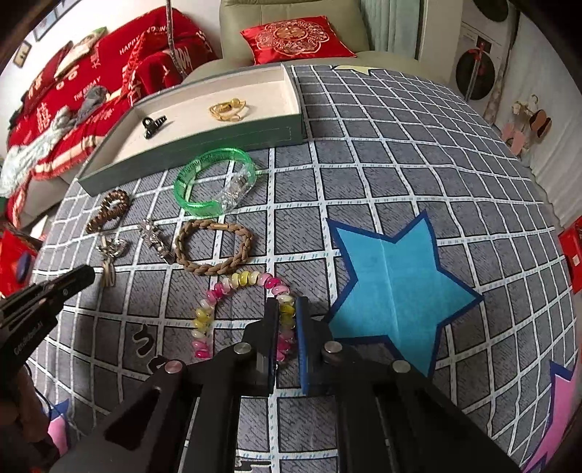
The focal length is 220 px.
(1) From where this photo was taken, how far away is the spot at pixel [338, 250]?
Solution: Around 15 centimeters
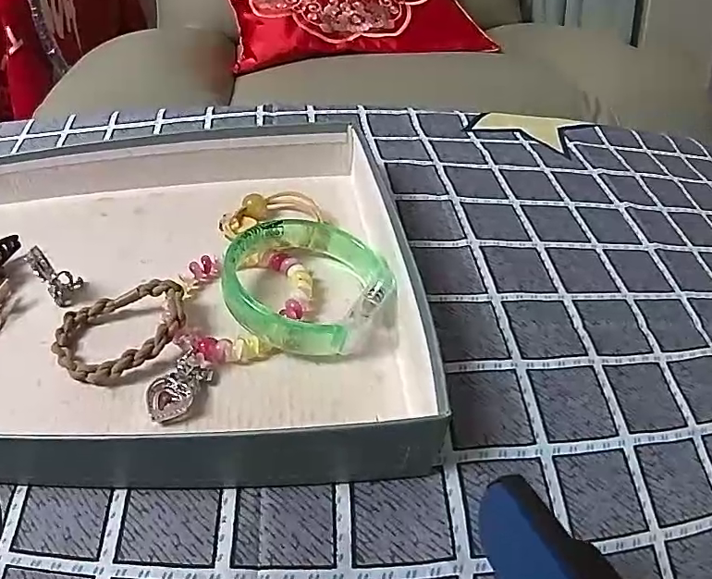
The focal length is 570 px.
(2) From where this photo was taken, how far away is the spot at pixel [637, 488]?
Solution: Around 19 centimeters
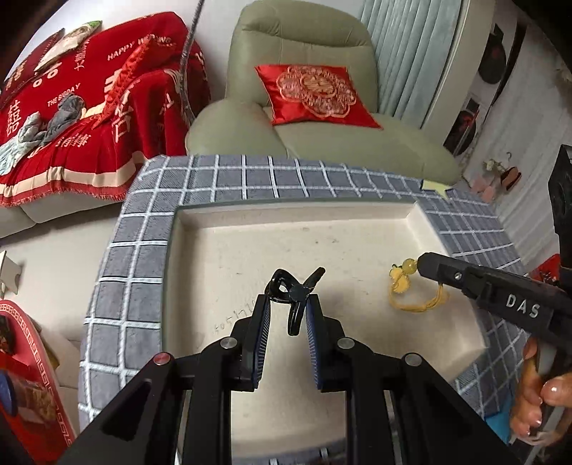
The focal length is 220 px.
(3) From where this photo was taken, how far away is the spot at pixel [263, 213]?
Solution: Around 22 centimeters
